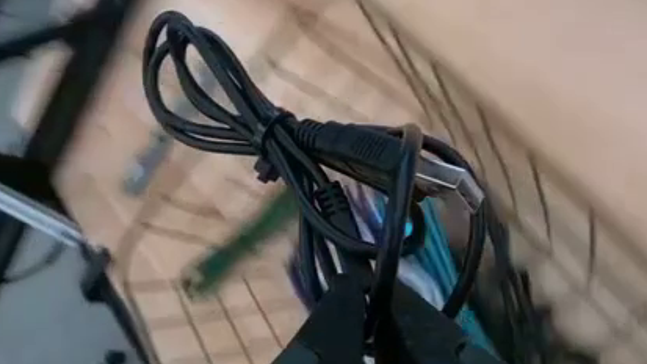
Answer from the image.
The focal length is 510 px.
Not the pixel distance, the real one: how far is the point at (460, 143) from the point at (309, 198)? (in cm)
about 21.7cm

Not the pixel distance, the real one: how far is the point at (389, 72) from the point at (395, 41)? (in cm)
about 2.3cm

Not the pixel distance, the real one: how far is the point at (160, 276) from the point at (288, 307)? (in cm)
about 16.1cm

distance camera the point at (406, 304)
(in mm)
about 88mm

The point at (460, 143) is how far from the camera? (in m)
about 0.326m

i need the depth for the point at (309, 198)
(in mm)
about 131mm

